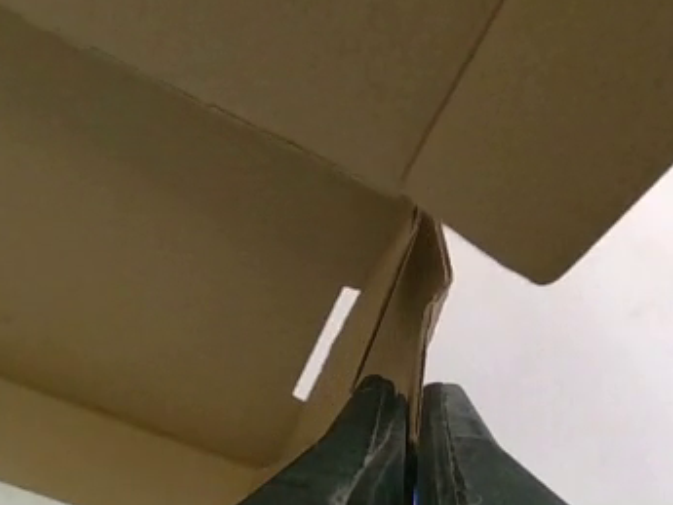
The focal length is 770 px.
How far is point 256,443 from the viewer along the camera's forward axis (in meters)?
0.210

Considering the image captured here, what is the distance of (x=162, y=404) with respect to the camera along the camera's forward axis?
0.211m

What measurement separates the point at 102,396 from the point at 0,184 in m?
0.067

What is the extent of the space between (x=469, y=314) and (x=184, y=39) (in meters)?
0.203

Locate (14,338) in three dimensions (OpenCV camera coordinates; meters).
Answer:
(-0.084, 0.023, 0.209)

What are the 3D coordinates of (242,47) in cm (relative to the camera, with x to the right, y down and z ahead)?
(-1.2, -2.6, 10.2)

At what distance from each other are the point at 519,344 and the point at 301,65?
0.209 meters

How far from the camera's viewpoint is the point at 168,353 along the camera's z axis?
19.9 cm

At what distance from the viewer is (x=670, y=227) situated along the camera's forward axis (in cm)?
33.6

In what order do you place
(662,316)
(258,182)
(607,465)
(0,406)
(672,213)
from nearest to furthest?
(258,182)
(0,406)
(607,465)
(662,316)
(672,213)

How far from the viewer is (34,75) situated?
0.521 feet

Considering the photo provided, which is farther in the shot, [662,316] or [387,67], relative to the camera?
[662,316]

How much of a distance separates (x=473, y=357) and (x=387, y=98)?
0.641 ft

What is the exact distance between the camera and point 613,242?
32.3 cm

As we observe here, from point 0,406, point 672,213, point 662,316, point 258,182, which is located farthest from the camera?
point 672,213

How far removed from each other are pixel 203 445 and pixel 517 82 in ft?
0.527

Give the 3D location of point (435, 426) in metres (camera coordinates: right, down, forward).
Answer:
(0.015, 0.026, 0.113)

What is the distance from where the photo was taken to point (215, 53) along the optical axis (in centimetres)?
10.4

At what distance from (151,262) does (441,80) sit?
0.107 meters

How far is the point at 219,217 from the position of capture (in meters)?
0.166

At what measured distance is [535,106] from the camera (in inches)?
3.44

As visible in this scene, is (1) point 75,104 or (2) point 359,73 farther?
(1) point 75,104
